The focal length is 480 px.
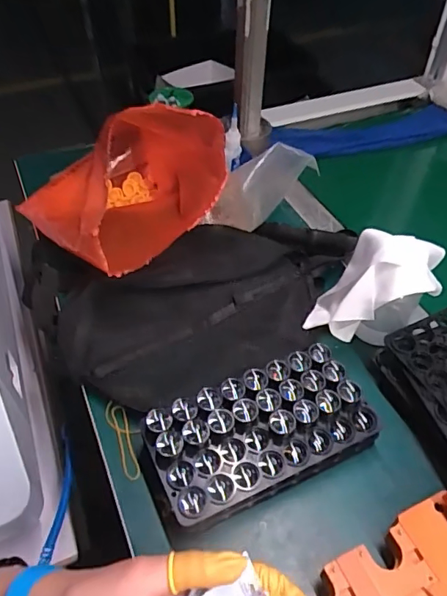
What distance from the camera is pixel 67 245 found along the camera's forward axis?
0.537 m

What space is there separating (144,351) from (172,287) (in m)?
0.082

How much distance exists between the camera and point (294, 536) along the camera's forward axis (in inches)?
15.83

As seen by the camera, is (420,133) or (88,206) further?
(420,133)

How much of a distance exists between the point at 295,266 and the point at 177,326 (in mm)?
162

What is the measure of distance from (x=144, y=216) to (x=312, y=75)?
0.952 metres

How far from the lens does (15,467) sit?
52.2 centimetres

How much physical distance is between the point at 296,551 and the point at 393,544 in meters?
0.079

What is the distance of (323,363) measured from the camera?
0.449 metres

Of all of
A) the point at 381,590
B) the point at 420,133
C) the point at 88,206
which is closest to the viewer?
the point at 381,590

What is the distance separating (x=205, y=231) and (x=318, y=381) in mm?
251

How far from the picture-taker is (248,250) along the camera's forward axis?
584 mm

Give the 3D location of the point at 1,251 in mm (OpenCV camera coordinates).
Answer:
(-427, -89, 919)

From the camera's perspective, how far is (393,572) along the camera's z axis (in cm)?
34.8

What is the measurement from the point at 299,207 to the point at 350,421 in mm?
341

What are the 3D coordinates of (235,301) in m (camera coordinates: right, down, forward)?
(0.013, 0.004, 0.528)

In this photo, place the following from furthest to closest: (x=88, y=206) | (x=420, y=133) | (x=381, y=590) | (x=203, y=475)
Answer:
(x=420, y=133), (x=88, y=206), (x=203, y=475), (x=381, y=590)

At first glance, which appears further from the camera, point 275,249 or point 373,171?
point 373,171

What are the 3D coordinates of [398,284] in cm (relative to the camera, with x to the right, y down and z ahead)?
(16.3, -1.3, 44.5)

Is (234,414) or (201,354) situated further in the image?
(201,354)

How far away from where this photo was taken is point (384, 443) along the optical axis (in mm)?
444

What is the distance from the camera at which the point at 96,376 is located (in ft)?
1.572

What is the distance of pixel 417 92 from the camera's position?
93.9cm
